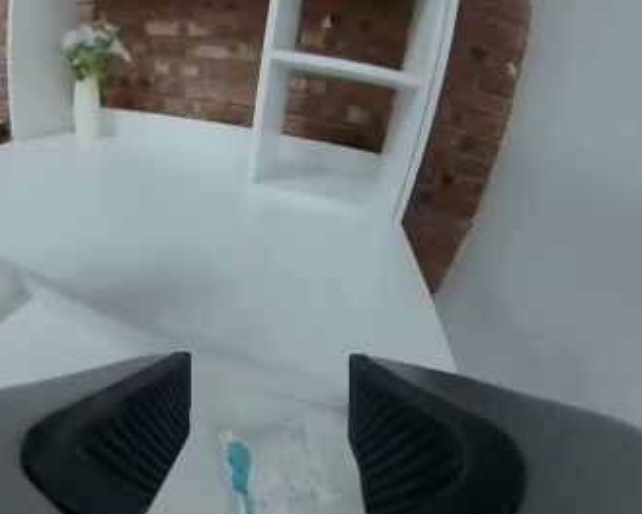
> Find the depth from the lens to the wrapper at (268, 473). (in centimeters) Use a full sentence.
In this image, the depth of the wrapper at (268, 473) is roughly 26.5 cm.
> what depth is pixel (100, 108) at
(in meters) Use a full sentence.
The camera sees pixel (100, 108) at a depth of 0.674 m.
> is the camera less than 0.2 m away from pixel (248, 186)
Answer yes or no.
No.
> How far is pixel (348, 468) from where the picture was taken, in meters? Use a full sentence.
Measured from the camera, pixel (348, 468) is 0.287 m away.
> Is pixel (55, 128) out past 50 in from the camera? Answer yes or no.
No.
